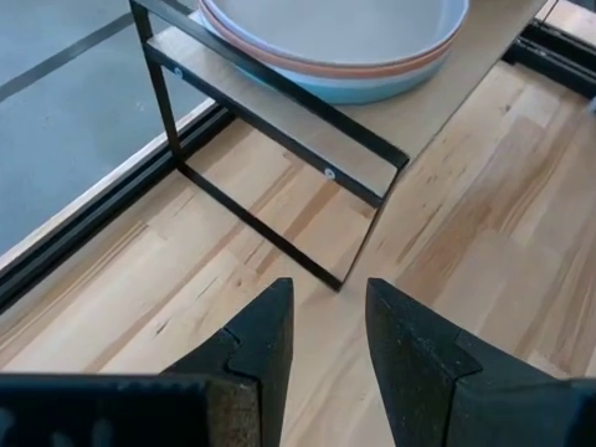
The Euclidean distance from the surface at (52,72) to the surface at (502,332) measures 189.3cm.
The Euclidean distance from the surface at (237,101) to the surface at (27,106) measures 167.3cm.
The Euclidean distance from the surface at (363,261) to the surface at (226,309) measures 13.1cm.
